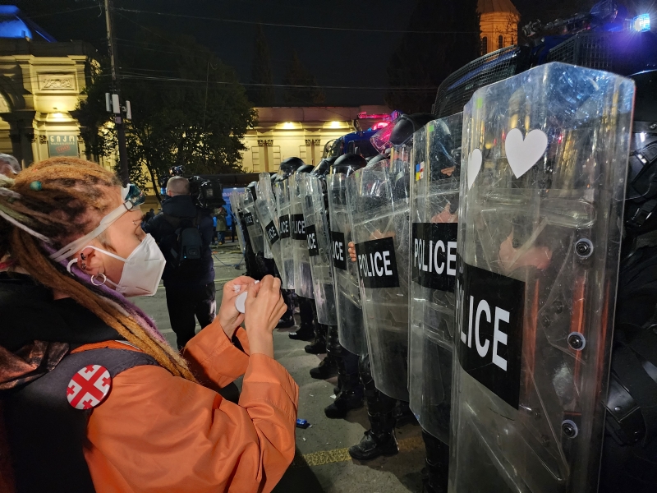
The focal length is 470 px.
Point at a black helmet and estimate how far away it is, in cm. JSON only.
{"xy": [443, 152], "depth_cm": 149.6}
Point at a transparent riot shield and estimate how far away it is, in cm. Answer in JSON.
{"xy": [433, 269], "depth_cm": 159.2}
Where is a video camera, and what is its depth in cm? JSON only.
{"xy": [199, 188], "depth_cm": 372.8}
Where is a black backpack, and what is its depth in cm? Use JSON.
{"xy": [185, 240], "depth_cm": 337.6}
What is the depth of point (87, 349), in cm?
106.9
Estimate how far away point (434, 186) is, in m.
1.542
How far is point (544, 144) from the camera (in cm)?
93.4
